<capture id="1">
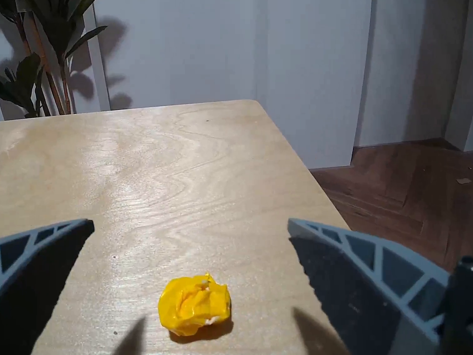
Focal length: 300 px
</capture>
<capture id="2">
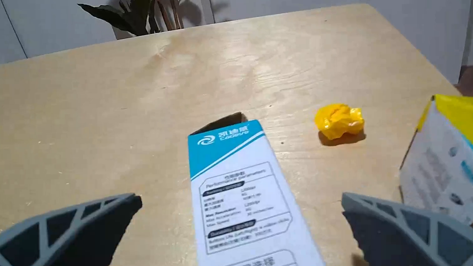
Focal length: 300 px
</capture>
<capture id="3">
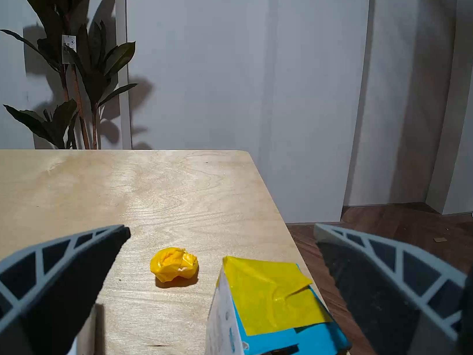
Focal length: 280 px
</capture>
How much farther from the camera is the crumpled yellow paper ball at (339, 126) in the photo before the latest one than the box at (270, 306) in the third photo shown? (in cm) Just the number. 9
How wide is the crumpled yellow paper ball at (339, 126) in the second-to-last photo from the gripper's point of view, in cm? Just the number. 3
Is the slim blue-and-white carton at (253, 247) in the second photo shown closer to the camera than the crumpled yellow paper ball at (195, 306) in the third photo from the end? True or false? true
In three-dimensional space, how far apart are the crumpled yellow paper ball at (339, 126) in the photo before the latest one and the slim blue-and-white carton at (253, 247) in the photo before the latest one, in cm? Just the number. 12
